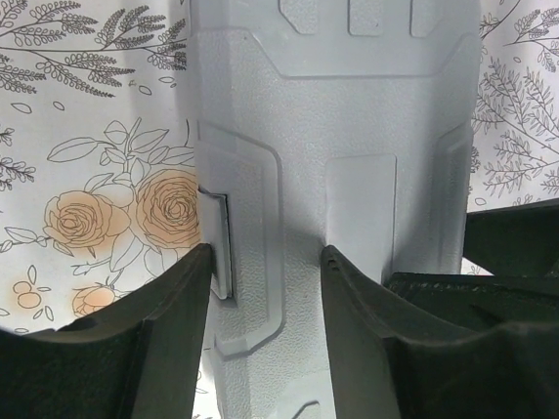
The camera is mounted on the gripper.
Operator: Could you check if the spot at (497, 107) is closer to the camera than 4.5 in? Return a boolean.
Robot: false
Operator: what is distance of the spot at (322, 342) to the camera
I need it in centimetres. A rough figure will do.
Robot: approximately 8 cm
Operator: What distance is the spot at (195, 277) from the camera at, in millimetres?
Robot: approximately 109 mm
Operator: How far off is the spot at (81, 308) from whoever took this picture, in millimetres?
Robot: approximately 172 mm
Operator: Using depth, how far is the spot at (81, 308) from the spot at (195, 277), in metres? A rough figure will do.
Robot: approximately 0.10 m
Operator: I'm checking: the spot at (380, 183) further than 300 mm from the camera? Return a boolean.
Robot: false
